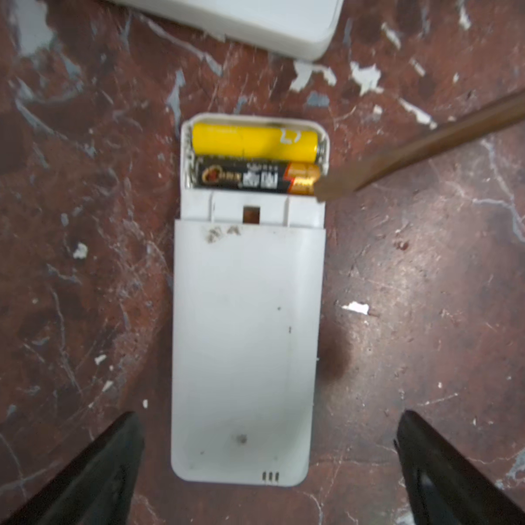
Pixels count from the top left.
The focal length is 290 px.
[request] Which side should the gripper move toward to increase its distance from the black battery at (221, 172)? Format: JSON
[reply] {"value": "right"}
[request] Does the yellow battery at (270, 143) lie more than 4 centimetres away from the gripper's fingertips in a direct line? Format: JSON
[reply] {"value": true}
